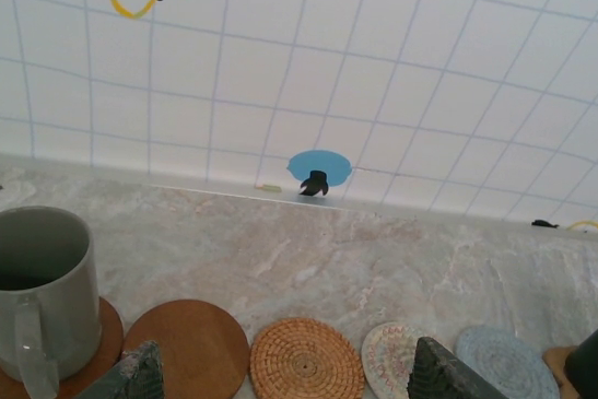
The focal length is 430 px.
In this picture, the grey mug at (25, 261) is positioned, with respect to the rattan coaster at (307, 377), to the left.
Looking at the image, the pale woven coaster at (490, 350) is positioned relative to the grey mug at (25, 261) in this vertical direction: down.
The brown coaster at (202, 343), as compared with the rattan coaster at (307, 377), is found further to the left in the image.
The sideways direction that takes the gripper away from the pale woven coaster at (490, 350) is left.
